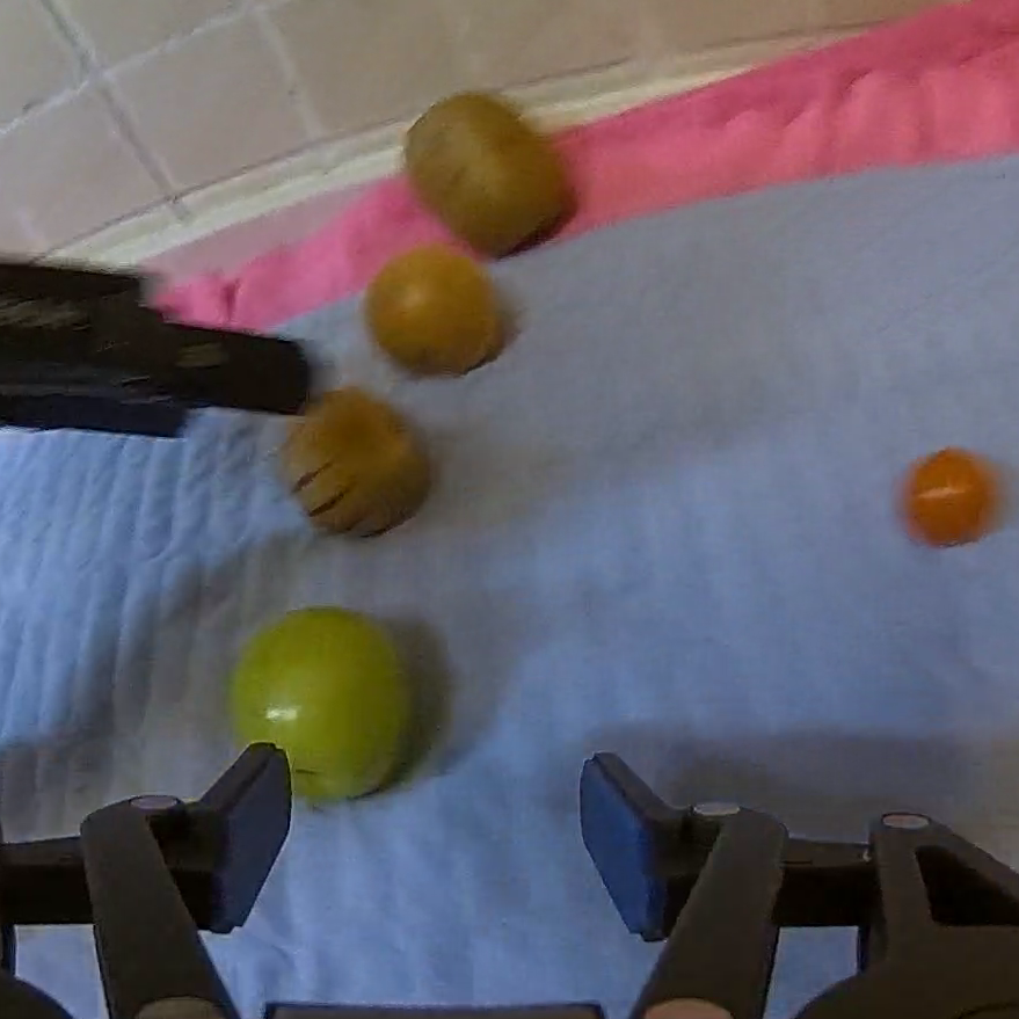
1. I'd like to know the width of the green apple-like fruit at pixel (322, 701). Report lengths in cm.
4.8 centimeters.
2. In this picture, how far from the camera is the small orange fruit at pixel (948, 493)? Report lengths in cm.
19.4 centimeters.
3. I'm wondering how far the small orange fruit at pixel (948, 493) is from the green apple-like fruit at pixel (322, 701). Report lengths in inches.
6.6 inches.
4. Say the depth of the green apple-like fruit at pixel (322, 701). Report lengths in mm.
202 millimeters.
